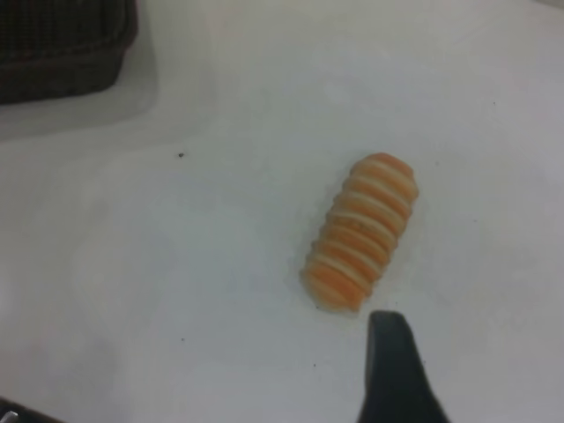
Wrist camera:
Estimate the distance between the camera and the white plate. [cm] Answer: not in frame
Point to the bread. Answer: (360, 234)
